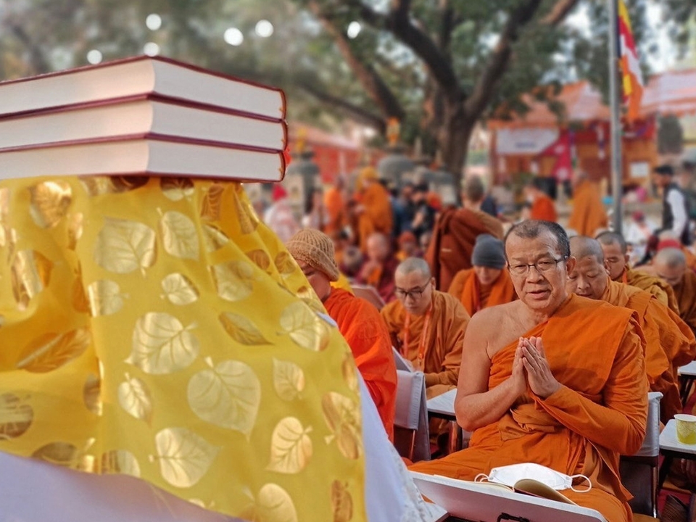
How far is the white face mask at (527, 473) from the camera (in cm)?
214.3
